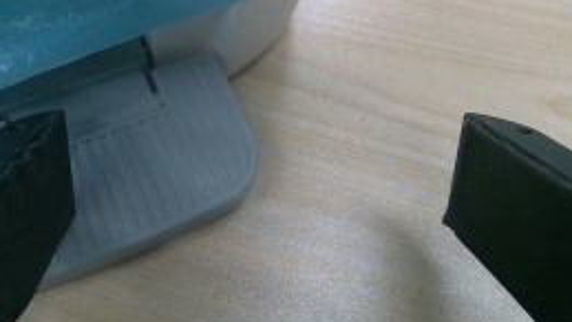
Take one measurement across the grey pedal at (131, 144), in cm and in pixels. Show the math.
Real size ≈ 3.9 cm
Endpoints: (115, 77), (156, 244)
Size in pixels = √((156 − 115)² + (244 − 77)²) = 172 px
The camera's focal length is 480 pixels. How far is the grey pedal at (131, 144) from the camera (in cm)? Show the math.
Depth = focal length × real size ÷ size in pixels = 480 × 3.9 ÷ 172 = 10.9 cm
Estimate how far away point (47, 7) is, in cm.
9.0
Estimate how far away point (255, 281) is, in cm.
10.8
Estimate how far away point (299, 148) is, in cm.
12.7
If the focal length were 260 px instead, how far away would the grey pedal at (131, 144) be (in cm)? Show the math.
Depth = focal length × real size ÷ size in pixels = 260 × 3.9 ÷ 172 = 5.9 cm
